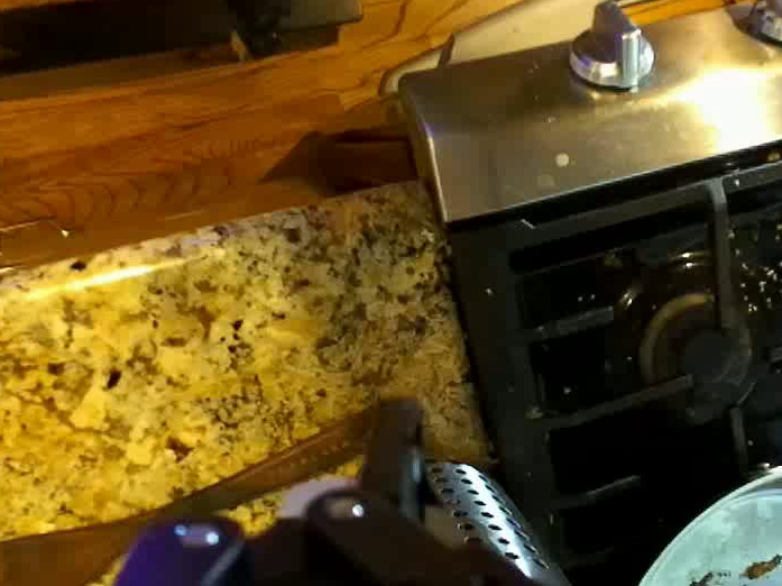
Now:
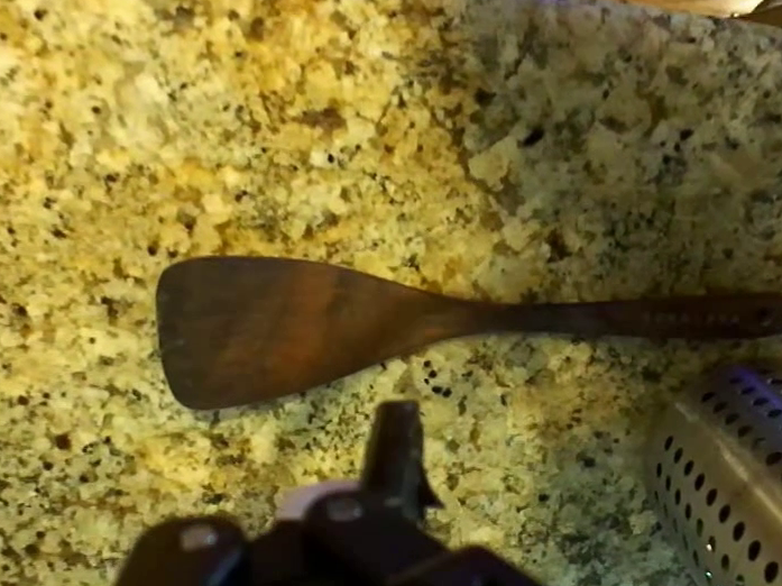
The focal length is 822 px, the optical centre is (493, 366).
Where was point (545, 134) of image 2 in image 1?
[122, 372]
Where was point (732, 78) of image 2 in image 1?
[251, 269]
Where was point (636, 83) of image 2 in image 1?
[176, 306]
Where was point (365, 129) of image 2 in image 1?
out of view
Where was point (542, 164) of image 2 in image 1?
[132, 395]
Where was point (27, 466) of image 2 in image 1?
out of view
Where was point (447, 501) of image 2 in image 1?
out of view
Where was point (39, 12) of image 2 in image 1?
out of view
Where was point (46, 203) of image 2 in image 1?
out of view
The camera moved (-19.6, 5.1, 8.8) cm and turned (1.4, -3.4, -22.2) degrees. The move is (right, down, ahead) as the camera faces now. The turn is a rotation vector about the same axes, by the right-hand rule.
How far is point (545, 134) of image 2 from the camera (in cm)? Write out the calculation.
Match in image 1: (122, 372)
Lens distortion: small
With the camera's turn undone = (122, 372) rotated by (-1.4, 3.4, 22.2) degrees = (199, 263)
Parallax in x = 199 − 545 = -346 px
Pixels from centre = 199 − 493 = -294 px
Depth = (focal length × move right − pixels from centre × move ahead) / parallax = (822 × (-19.6) − (-294) × 8.8) / (-346) = (-16111.2 − (-2587.2)) / (-346) = -13524 / (-346) = 39.1 cm
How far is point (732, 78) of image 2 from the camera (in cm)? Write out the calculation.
Match in image 1: (251, 269)
Lens distortion: small
With the camera's turn undone = (251, 269) rotated by (-1.4, 3.4, 22.2) degrees = (352, 217)
Parallax in x = 352 − 732 = -380 px
Pixels from centre = 352 − 493 = -141 px
Depth = (focal length × move right − pixels from centre × move ahead) / parallax = (822 × (-19.6) − (-141) × 8.8) / (-380) = (-16111.2 − (-1240.8)) / (-380) = -14870.4 / (-380) = 39.1 cm
